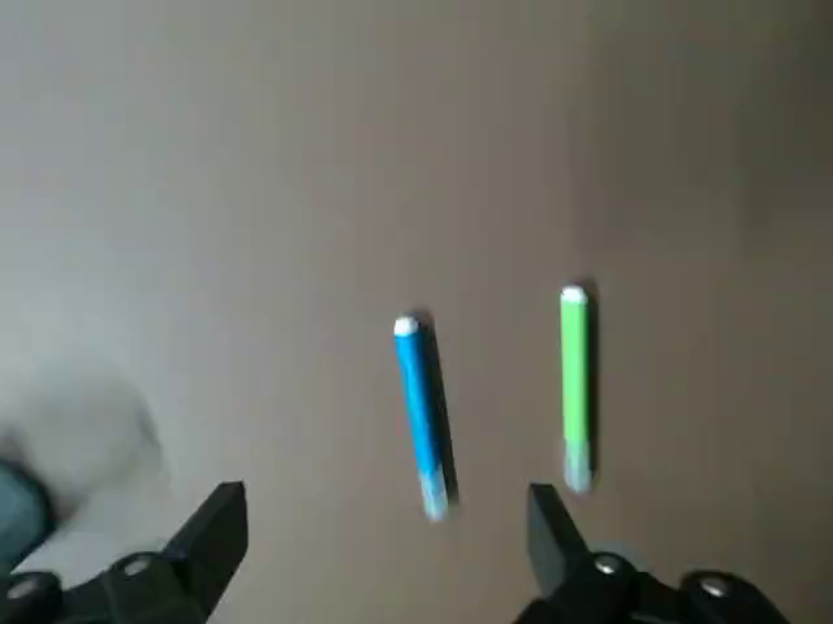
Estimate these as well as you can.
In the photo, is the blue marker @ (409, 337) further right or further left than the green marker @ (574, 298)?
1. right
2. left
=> 2
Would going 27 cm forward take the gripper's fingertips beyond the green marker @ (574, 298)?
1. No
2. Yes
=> 2
